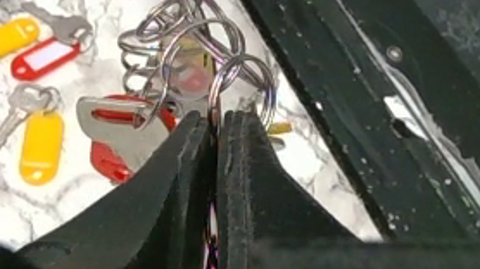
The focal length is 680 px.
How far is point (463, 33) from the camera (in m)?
0.520
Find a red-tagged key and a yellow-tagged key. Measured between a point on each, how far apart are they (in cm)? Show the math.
Red-tagged key: at (50, 52), depth ≈ 45.0 cm
Yellow-tagged key: at (21, 33), depth ≈ 45.6 cm
Offset across the image ≈ 2.5 cm
Depth offset = 45.6 − 45.0 = 0.6 cm
Distance = √(offset across the image² + depth offset²) = √(2.5² + 0.6²) = 2.6 cm
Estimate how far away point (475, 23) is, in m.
0.529
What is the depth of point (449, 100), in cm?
47.9
